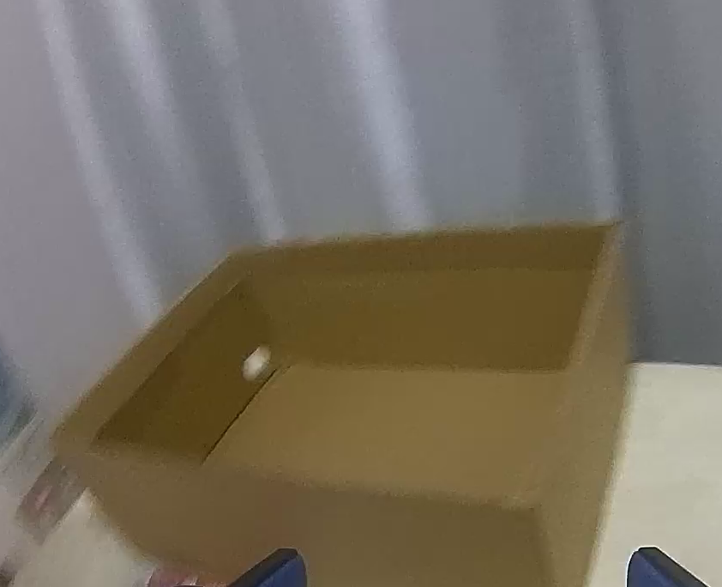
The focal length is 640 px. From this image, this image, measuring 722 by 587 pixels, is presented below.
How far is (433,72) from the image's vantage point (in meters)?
0.50

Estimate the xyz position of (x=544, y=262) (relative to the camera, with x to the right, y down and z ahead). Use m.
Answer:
(0.113, -0.021, 0.389)

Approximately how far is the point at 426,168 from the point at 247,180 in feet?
0.66

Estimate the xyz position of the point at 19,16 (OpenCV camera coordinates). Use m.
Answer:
(-0.390, -0.322, 0.599)

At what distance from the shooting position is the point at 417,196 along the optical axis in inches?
21.92

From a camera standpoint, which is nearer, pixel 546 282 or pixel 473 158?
pixel 546 282

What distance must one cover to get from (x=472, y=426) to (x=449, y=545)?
189mm

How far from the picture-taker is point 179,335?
1.462 ft

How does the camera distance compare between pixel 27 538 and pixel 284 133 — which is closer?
pixel 284 133

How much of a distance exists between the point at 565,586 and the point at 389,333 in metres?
0.27

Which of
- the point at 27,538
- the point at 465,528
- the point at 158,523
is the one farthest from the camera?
the point at 27,538

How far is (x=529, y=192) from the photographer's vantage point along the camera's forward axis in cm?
52.8

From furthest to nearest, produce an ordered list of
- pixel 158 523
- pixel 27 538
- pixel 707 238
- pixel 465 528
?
pixel 27 538 → pixel 707 238 → pixel 158 523 → pixel 465 528

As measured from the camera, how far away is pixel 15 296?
2.881 feet

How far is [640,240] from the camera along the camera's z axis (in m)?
0.51

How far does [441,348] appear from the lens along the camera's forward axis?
18.03 inches

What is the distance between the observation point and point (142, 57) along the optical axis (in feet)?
2.00

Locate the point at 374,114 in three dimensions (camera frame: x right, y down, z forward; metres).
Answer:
(0.007, -0.154, 0.539)

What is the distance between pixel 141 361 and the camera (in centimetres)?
41.4

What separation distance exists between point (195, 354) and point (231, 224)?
26.3 cm

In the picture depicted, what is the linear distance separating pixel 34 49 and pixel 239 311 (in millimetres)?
415

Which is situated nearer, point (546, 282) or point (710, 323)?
point (546, 282)

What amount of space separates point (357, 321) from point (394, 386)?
0.186 feet
